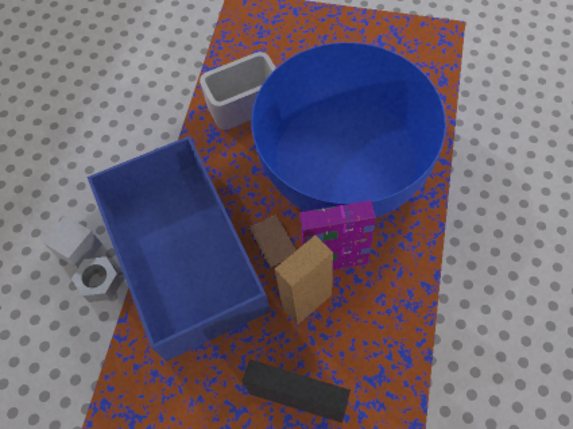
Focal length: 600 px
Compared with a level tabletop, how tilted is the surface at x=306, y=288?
About 90 deg

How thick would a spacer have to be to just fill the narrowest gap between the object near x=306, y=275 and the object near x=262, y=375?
About 5.7 cm

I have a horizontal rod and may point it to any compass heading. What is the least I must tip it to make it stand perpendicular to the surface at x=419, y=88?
About 5 deg

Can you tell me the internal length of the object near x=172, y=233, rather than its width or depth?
About 18.8 cm

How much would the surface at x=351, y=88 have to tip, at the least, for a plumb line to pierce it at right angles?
About 66 deg

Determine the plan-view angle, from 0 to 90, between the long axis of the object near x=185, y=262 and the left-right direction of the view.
About 65 deg

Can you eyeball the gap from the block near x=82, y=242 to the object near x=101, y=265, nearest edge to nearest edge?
About 0.6 cm

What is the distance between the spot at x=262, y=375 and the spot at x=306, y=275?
About 9.3 cm

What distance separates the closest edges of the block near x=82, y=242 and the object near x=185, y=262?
About 1.7 cm

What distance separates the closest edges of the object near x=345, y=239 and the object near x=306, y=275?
About 0.7 cm

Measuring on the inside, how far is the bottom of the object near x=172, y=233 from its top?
About 5.0 cm

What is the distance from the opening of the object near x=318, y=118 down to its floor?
About 7.6 cm

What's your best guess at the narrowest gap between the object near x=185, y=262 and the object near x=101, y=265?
About 1.1 cm

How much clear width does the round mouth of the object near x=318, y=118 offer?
About 19.2 cm

